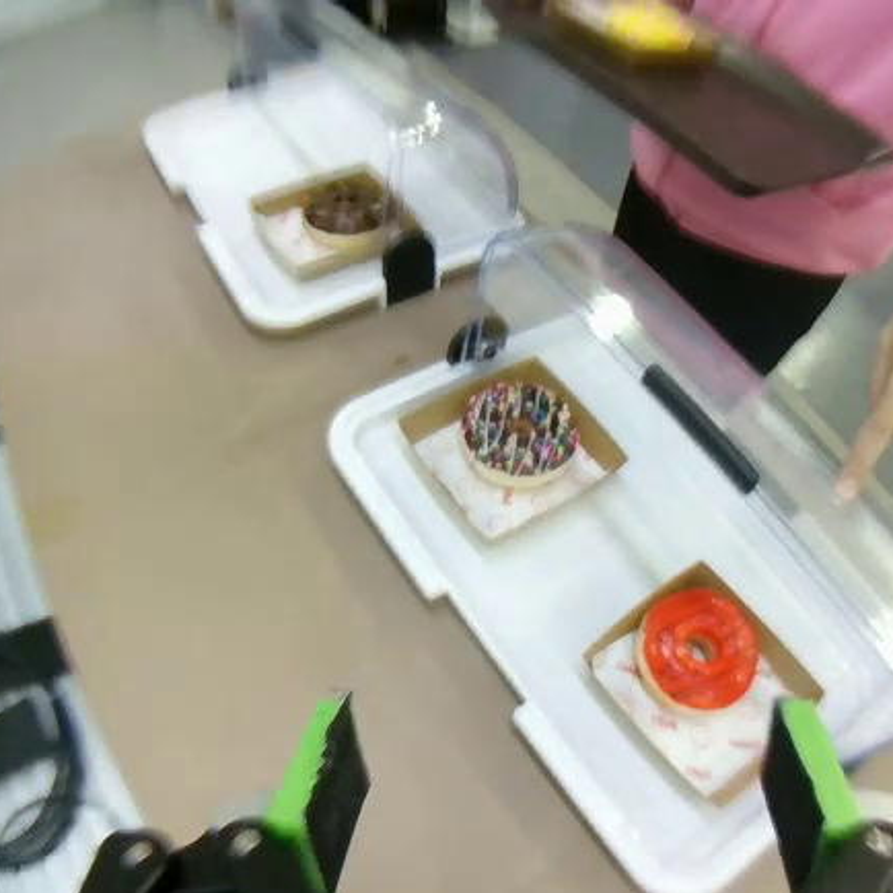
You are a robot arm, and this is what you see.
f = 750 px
Sorting the image centre and the red-glazed donut at (696, 647) by x descending, which comes first, the centre or the object?
=> the object
A tray lid slides in from the camera's right side. Which is hidden last: the red-glazed donut at (696, 647) or the sprinkled donut at (517, 431)?
=> the sprinkled donut
